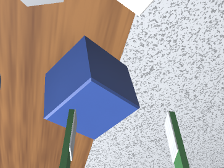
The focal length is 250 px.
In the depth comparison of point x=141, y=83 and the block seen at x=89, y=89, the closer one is the block seen at x=89, y=89.
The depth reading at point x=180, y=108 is 0.238 m.
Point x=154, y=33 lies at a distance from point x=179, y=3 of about 0.025 m.
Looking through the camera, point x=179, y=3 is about 0.158 m away.
